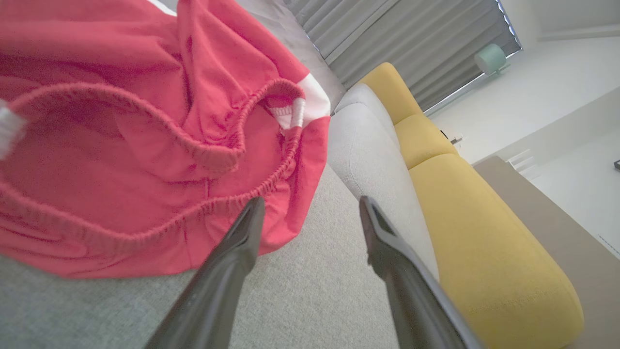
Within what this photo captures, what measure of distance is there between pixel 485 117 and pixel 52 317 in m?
2.778

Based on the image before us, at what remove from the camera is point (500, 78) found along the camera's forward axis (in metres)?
2.573

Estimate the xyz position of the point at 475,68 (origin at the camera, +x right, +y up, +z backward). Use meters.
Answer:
(2.154, 1.527, -2.999)

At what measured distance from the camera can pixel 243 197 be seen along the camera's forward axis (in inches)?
5.50

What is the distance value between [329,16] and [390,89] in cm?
140.0

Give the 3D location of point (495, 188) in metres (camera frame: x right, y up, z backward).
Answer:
(1.165, -0.018, -1.458)

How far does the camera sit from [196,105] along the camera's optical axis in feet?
0.401

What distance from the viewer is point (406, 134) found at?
2183 millimetres

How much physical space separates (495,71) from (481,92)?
32.3 cm

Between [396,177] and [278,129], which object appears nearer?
[278,129]

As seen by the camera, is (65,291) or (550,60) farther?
(550,60)

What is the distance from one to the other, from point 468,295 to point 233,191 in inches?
35.34

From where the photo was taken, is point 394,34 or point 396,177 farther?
point 394,34

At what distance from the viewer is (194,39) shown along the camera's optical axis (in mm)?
121

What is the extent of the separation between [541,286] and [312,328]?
2.731 ft

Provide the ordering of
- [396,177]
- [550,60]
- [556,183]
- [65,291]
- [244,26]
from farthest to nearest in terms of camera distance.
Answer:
[550,60]
[556,183]
[396,177]
[244,26]
[65,291]

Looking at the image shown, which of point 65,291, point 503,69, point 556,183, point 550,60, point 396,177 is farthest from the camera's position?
point 503,69

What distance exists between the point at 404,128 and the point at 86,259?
254.9cm

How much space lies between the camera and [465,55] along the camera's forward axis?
2958 millimetres

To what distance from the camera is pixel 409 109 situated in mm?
2579

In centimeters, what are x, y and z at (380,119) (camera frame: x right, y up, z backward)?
(49.2, 46.2, -165.5)

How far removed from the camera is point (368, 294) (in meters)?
0.281

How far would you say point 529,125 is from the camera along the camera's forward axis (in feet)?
5.392
